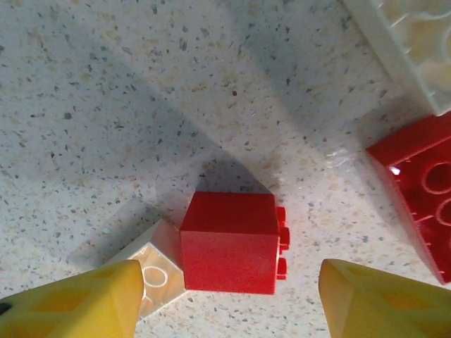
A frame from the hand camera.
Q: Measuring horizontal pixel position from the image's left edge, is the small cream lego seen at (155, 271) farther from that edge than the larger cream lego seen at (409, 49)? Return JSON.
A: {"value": "no"}
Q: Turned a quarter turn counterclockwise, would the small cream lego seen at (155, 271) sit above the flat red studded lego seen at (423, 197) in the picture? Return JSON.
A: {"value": "no"}
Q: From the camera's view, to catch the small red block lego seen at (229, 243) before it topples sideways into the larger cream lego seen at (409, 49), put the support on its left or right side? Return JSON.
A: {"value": "right"}
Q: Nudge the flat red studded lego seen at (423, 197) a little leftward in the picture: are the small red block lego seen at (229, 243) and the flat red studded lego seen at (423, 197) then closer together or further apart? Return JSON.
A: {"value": "closer together"}
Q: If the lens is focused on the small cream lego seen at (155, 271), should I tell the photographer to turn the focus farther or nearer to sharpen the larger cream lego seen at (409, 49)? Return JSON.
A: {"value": "nearer"}
